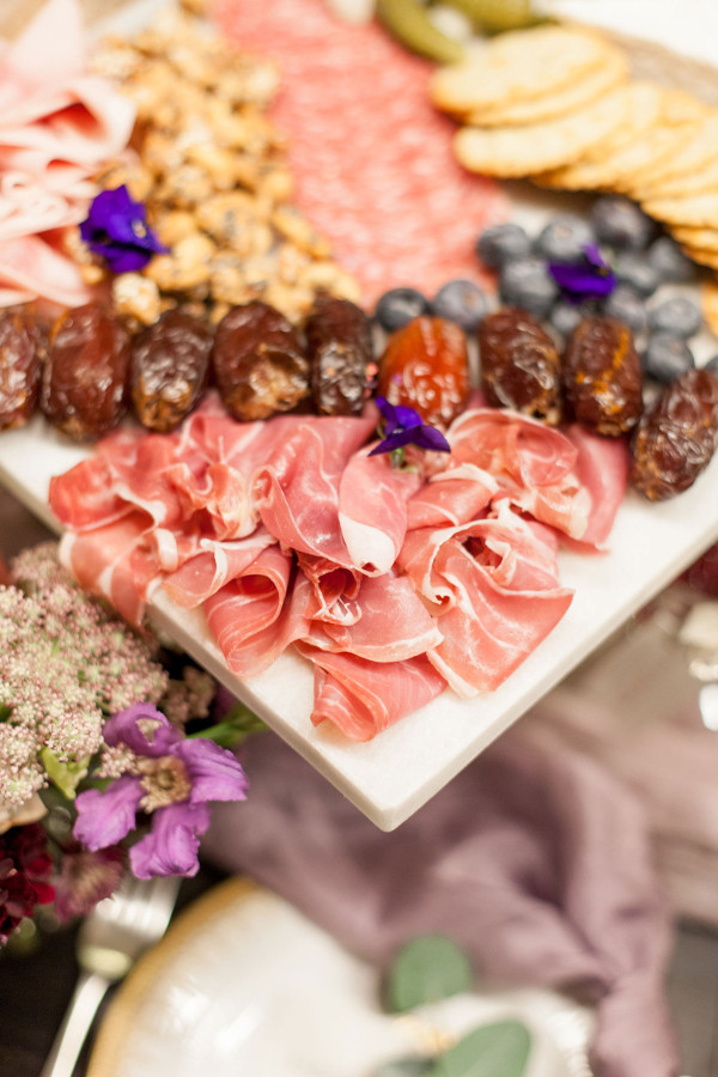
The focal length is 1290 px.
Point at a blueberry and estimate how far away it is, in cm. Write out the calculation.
Location: (621, 224)
Opposite edges: (592, 208), (650, 239)
Size in the image = √((650 − 592)² + (239 − 208)²) = 66 px
Real size ≈ 2.0 cm
Depth = focal length × real size / size in the image = 1290 × 2.0 / 66 = 39.1 cm
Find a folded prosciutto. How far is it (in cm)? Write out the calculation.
Location: (347, 547)
Opposite edges: (55, 513), (601, 542)
Size in the image = √((601 − 55)² + (542 − 513)²) = 547 px
Real size ≈ 13.6 cm
Depth = focal length × real size / size in the image = 1290 × 13.6 / 547 = 32.1 cm
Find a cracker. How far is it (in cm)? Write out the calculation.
Location: (518, 70)
Opposite edges: (430, 96), (604, 41)
Size in the image = √((604 − 430)² + (96 − 41)²) = 182 px
Real size ≈ 6.0 cm
Depth = focal length × real size / size in the image = 1290 × 6.0 / 182 = 42.5 cm
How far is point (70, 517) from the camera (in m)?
0.336
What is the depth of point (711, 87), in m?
0.422
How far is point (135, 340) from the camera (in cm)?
35.7
